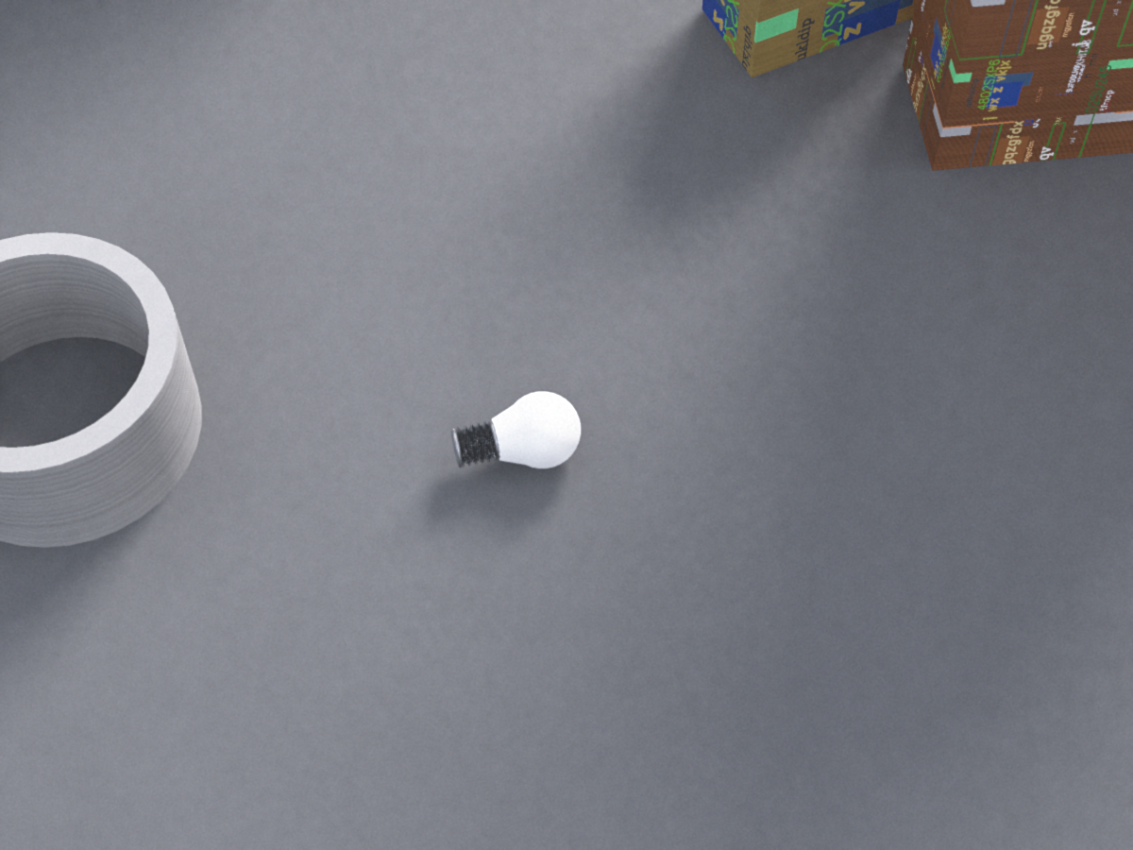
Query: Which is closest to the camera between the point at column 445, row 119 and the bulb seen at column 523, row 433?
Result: the bulb seen at column 523, row 433
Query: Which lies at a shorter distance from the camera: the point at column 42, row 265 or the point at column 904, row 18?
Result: the point at column 42, row 265
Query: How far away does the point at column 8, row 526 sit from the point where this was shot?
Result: around 60.8 cm
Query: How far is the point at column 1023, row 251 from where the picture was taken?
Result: around 68.2 cm
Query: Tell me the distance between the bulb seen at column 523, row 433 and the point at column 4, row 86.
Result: around 26.9 cm
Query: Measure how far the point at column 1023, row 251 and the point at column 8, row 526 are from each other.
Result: around 36.9 cm
